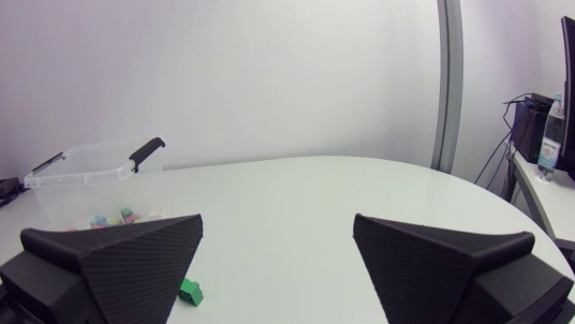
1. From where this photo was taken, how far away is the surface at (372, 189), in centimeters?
Depth: 55.1 centimeters.
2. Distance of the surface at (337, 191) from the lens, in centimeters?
The depth is 55.5 centimeters.
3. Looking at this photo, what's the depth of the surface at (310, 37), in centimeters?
I'd say 65.9 centimeters.
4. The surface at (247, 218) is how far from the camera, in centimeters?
About 47.3 centimeters.
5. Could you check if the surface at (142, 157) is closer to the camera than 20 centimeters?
Nope
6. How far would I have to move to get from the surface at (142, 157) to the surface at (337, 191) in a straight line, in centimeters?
Just about 41.4 centimeters.
